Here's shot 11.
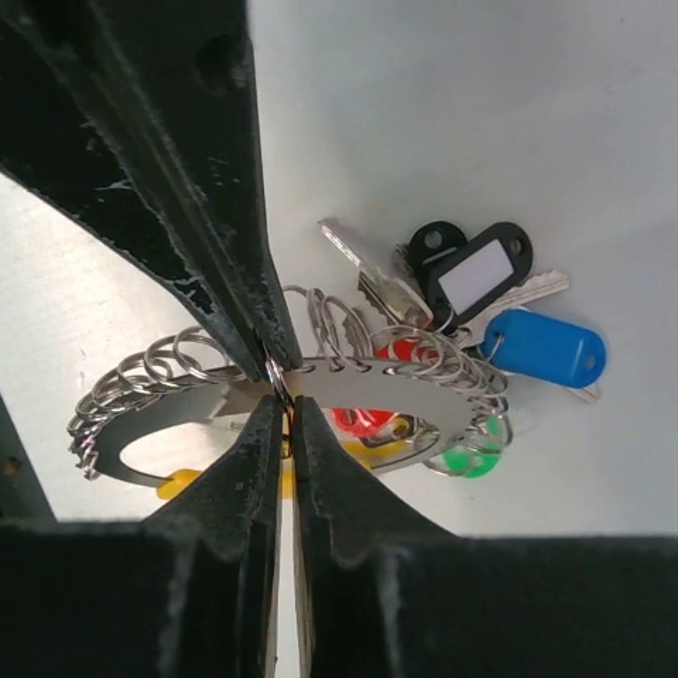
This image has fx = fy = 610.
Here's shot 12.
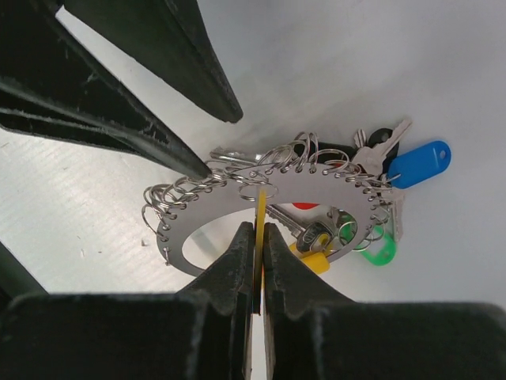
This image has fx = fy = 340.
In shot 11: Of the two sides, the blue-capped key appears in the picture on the right.
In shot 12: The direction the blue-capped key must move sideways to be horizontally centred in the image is left.
